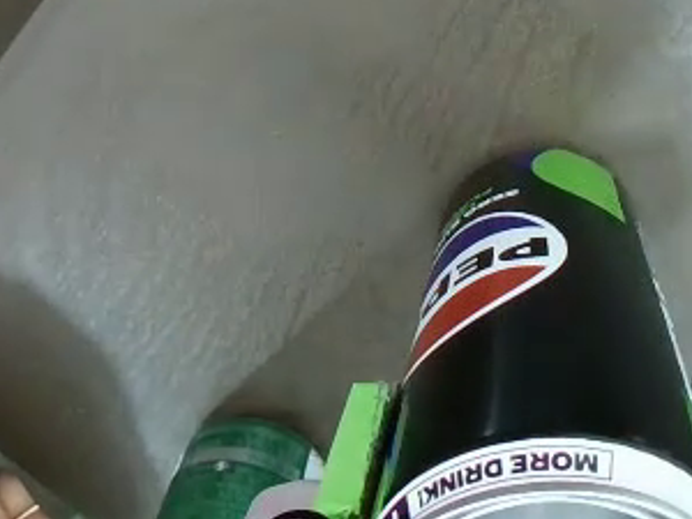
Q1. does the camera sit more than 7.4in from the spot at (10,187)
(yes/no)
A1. yes

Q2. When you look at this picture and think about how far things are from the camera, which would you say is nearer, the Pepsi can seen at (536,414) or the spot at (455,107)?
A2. Pepsi can seen at (536,414)

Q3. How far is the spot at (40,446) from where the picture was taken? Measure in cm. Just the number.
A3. 31.1

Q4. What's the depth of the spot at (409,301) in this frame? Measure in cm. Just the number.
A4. 27.6

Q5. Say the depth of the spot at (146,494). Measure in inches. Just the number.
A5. 12.4

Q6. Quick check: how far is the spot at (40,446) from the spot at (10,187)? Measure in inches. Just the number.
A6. 4.2

